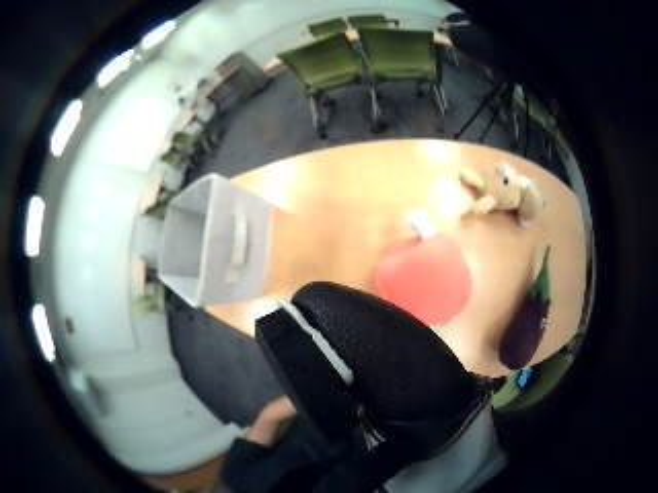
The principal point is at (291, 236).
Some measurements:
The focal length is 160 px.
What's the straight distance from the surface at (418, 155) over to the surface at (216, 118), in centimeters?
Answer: 368.5 cm
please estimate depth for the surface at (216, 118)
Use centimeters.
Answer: 255.2 cm
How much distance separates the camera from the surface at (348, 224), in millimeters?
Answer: 282 mm
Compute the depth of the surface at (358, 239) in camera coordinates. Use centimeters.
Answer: 26.9 cm
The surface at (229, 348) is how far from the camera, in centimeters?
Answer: 130.7 cm
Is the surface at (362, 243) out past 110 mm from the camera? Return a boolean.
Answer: true
